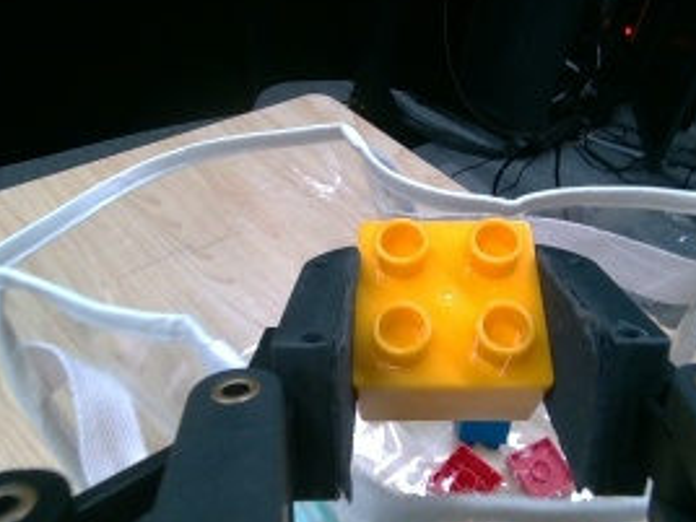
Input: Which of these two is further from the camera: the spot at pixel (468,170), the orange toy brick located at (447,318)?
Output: the spot at pixel (468,170)
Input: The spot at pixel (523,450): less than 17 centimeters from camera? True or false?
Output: false
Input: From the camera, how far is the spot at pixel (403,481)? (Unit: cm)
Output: 33.5 centimeters
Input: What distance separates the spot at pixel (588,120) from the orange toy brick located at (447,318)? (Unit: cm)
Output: 192.5 centimeters
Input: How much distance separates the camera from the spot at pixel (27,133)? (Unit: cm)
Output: 134.5 centimeters
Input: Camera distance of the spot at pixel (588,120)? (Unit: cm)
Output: 179.0 centimeters
